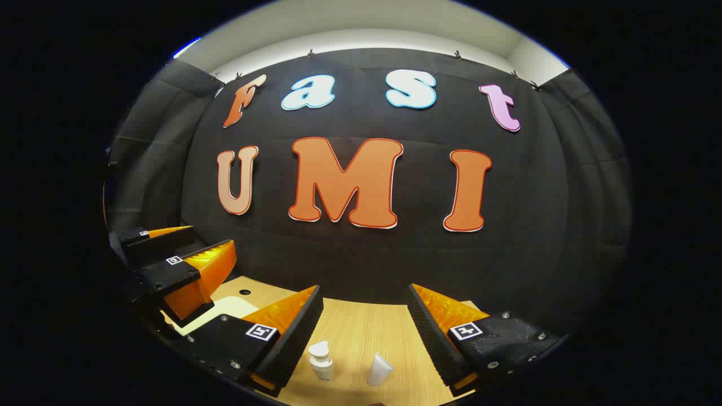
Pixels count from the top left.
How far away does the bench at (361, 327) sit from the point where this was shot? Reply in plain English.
The range from the camera to the bench at (361, 327) is 51.2cm.

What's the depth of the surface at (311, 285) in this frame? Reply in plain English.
The range from the camera to the surface at (311, 285) is 64.7cm.

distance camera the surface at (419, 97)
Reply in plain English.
In camera coordinates, the surface at (419, 97) has a depth of 43.9cm.

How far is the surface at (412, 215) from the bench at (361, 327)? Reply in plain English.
Going straight from the surface at (412, 215) to the bench at (361, 327) covers 43.3cm.

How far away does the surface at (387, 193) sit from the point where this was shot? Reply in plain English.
The camera's distance to the surface at (387, 193) comes out to 49.9cm.

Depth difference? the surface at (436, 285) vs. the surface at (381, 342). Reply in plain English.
The range offset of the surface at (436, 285) beyond the surface at (381, 342) is 12.9cm.

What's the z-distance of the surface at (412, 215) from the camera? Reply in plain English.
The z-distance from the camera to the surface at (412, 215) is 50.8cm.

